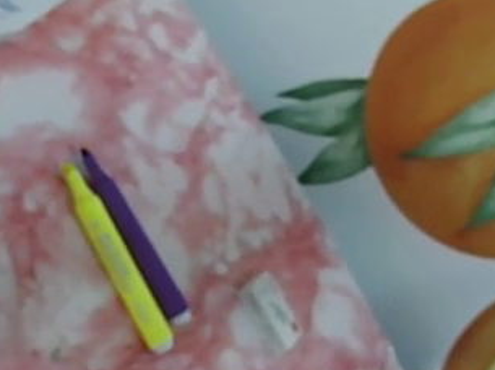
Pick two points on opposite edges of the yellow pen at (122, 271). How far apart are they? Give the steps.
True size: about 12.3 cm
Endpoints: (65, 166), (166, 351)
Apparent size = sqrt((166 - 65)^2 + (351 - 166)^2) = 211 px
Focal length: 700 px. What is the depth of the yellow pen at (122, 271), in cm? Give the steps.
Distance from the camera = focal length * true size / apparent size = 700 * 12.3 / 211 = 40.8 cm
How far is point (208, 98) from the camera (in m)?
0.566
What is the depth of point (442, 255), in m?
0.661
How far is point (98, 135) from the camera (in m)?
0.443
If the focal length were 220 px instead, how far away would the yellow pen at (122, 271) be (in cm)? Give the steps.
Distance from the camera = focal length * true size / apparent size = 220 * 12.3 / 211 = 12.8 cm
